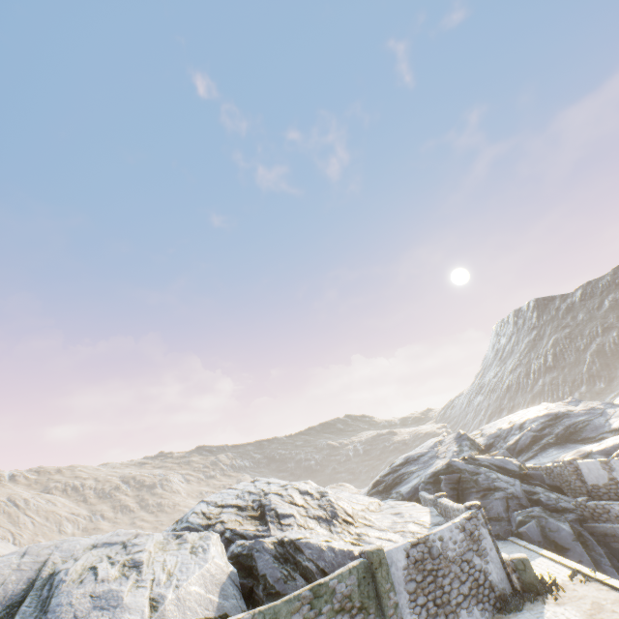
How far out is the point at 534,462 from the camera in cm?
2545

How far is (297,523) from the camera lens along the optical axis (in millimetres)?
16344

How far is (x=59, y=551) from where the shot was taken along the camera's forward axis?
12.1 meters

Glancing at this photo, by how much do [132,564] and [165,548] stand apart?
5.30ft

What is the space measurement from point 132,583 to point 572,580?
53.1ft

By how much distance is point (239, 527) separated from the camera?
1585 cm

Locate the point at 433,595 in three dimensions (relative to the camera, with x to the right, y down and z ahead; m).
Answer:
(4.28, 9.85, 10.66)

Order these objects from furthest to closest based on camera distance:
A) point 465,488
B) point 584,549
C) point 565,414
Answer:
point 565,414, point 465,488, point 584,549

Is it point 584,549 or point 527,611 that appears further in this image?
point 584,549

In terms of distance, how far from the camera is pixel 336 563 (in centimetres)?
1171

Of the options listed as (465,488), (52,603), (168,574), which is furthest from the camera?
(465,488)

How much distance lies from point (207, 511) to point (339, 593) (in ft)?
36.4

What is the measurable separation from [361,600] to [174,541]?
7.72 m

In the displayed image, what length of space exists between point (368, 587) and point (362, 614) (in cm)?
68

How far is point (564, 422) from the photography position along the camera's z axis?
96.5 feet

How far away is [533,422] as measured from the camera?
31016 mm

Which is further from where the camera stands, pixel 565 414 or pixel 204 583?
pixel 565 414

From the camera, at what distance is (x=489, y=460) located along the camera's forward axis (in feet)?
75.8

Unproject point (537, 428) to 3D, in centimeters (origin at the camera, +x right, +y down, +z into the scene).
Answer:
(2166, 1136, 2944)

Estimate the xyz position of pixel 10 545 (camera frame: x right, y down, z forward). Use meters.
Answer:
(-47.82, 37.77, 49.44)

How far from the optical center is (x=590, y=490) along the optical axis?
1869cm

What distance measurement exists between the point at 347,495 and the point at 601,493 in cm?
1716

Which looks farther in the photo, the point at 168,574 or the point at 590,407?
the point at 590,407
